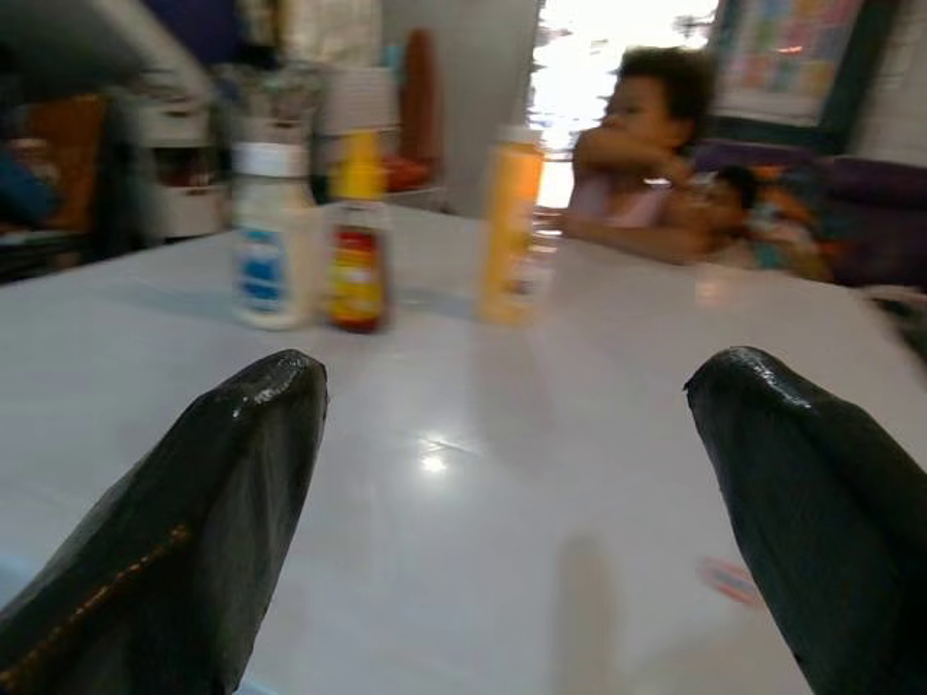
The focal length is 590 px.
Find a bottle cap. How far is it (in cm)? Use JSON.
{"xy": [275, 159], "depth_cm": 41.9}
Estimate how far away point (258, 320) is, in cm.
45.3
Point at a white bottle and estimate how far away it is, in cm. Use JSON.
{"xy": [278, 220], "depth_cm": 43.1}
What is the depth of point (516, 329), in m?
0.505
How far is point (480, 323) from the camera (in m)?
0.503
